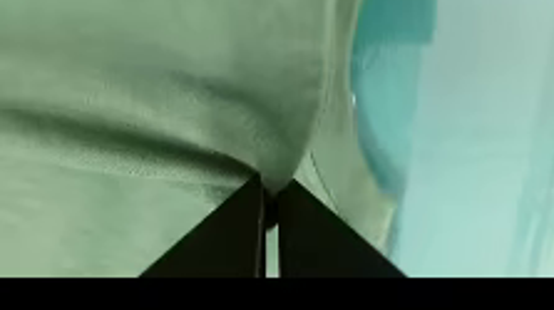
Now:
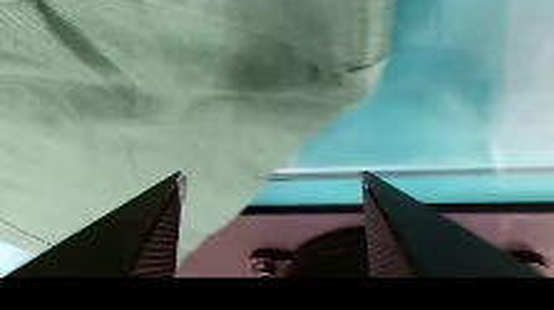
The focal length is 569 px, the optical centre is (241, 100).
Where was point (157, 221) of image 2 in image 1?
on the gripper
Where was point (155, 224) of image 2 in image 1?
on the gripper
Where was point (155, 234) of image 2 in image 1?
on the gripper
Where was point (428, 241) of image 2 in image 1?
on the gripper
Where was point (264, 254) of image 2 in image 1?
out of view
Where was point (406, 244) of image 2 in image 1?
on the gripper
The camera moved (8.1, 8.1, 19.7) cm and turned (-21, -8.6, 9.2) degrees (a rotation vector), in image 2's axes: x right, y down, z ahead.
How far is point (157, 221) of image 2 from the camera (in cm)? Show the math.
Match in image 1: it moves with the camera, so can't triangulate
Depth by eye ≈ 14.0 cm
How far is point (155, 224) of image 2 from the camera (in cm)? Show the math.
Match in image 1: it moves with the camera, so can't triangulate
Depth by eye ≈ 13.8 cm
